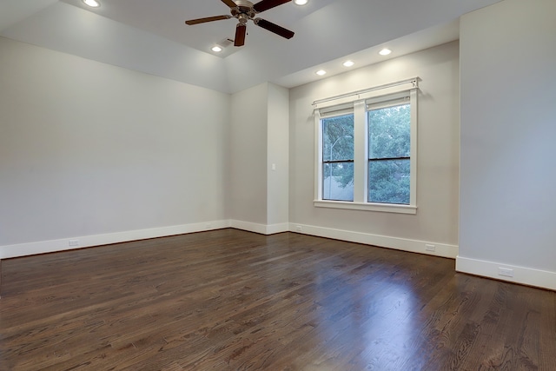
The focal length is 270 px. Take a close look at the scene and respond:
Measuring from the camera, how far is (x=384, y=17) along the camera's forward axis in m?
3.41

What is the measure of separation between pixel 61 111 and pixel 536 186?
20.1ft

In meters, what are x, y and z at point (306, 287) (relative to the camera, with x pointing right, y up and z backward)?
(0.29, -1.03, -2.75)

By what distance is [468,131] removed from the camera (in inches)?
123

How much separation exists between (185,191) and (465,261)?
474cm

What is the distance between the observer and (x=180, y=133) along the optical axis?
5410mm

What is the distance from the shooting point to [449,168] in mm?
3723

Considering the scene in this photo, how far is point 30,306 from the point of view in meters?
2.30

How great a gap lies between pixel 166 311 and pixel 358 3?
3959 millimetres

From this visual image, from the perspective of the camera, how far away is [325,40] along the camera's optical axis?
402cm

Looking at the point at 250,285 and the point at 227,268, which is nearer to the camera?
the point at 250,285

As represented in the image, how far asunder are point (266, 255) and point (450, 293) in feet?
7.41

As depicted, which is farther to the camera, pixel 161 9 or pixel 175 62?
pixel 175 62

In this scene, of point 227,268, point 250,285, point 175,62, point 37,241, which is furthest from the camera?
point 175,62

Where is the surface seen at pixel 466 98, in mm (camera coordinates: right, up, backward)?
(2183, 1008, -3146)

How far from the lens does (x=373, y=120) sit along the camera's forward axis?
15.0ft

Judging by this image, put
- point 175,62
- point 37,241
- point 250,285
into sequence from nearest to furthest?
1. point 250,285
2. point 37,241
3. point 175,62

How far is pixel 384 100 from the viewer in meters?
4.37

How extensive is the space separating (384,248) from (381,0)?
341cm

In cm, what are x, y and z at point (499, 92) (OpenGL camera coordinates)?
(240, 100, -293)

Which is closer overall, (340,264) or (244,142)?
(340,264)

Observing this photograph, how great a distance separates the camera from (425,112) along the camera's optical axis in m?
3.93

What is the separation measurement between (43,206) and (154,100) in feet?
8.07
